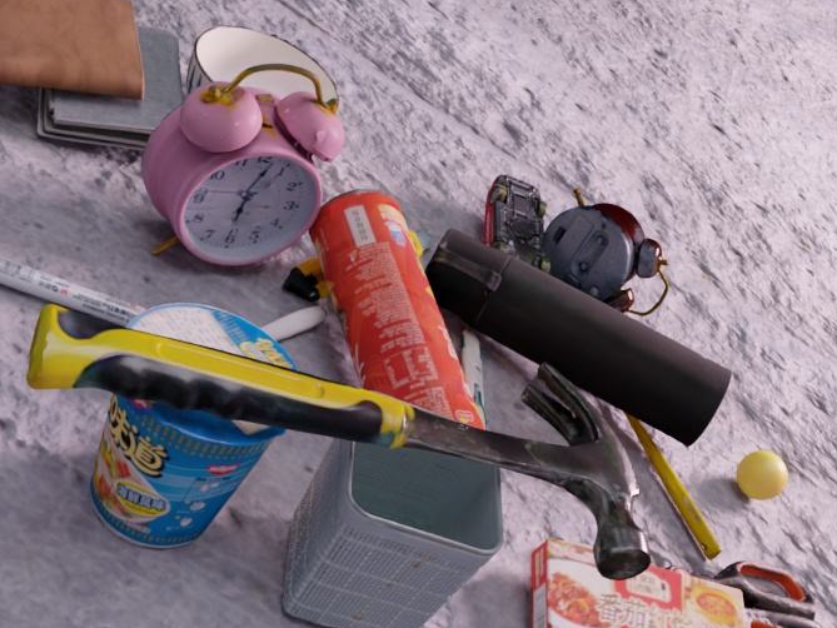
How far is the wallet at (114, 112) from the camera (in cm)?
84.7
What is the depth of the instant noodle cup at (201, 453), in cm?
61.5
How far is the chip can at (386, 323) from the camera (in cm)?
77.5
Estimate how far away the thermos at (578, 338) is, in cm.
87.2
